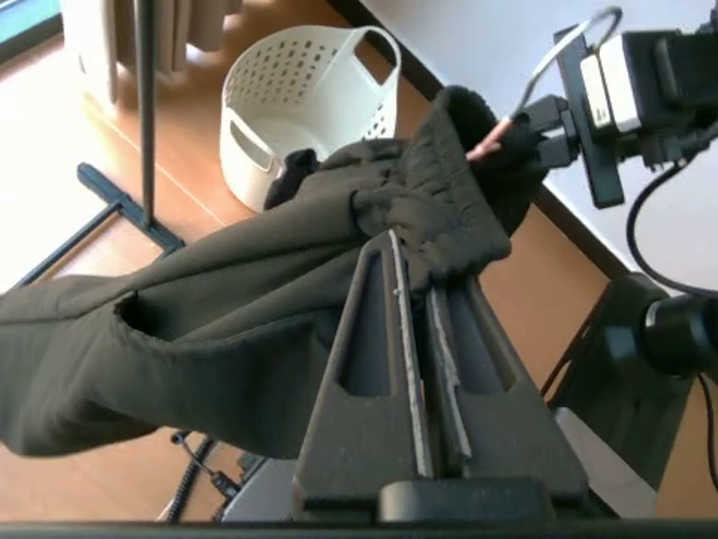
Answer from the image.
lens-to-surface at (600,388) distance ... 51 cm
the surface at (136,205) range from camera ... 115 cm
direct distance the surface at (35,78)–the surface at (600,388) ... 132 cm
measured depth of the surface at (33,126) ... 111 cm
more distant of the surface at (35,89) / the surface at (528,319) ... The surface at (528,319)
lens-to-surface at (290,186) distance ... 100 cm
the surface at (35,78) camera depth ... 115 cm
